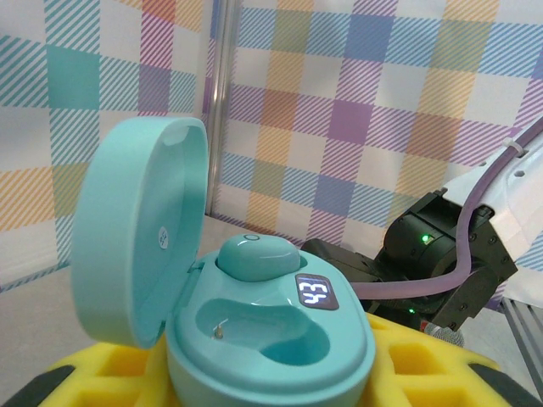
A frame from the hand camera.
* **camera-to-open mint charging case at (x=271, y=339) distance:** 2.5 inches
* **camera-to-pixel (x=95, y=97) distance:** 21.9 inches
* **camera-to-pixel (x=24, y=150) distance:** 18.7 inches
